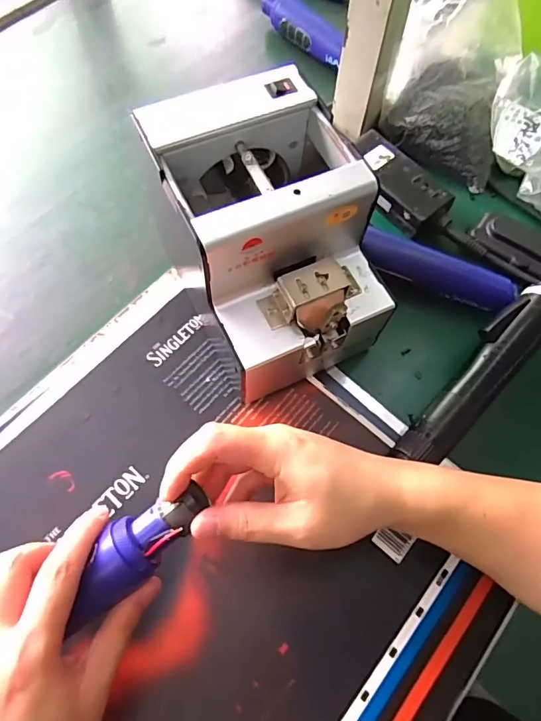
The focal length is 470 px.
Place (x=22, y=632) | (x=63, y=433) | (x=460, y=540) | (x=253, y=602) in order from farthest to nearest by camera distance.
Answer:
1. (x=63, y=433)
2. (x=253, y=602)
3. (x=460, y=540)
4. (x=22, y=632)

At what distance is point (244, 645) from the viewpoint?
1.061 feet

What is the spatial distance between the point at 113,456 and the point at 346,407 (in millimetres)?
192

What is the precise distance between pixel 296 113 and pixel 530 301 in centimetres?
24.1

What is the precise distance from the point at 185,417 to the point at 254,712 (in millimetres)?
207

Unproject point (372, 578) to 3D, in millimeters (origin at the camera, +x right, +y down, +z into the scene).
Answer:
(81, 171, 370)

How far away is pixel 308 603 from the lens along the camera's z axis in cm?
34.4

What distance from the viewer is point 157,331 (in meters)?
0.411

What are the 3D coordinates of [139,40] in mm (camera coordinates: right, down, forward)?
(-163, -399, 587)

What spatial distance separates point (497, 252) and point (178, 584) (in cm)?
39.7

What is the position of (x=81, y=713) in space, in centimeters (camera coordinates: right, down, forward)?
(-9.9, 18.4, 24.5)

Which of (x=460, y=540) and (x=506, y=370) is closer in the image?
(x=460, y=540)

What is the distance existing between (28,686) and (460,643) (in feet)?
0.886

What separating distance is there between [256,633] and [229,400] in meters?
0.171

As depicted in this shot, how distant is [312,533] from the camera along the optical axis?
273 mm

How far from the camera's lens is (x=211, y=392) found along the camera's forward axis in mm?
394

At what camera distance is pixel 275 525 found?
0.273 meters

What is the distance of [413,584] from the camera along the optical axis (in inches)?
14.72

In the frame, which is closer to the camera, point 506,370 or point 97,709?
point 97,709

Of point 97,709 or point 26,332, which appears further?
point 26,332

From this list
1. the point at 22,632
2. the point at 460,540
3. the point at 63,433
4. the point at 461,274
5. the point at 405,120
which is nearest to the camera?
the point at 22,632

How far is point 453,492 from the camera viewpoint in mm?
301

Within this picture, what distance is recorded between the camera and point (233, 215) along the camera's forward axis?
0.951ft
